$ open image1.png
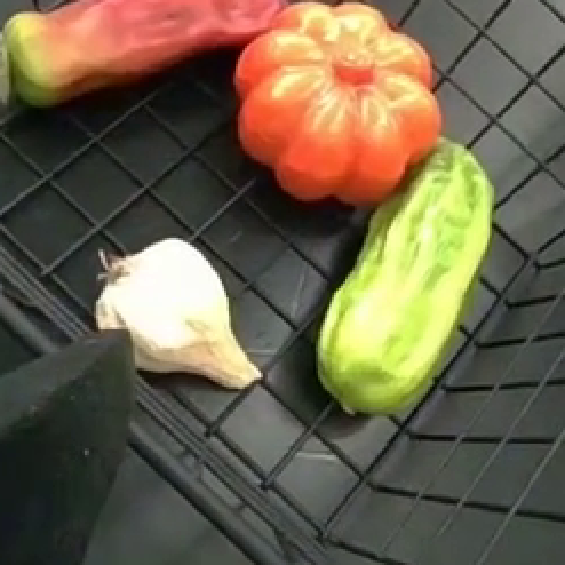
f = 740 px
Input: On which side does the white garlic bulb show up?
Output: left
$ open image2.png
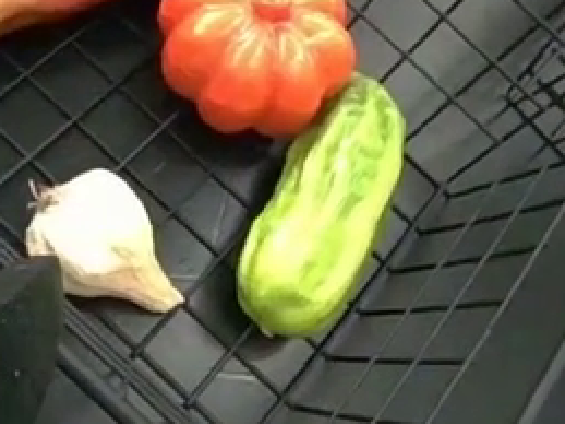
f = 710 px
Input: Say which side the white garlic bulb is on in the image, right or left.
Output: left
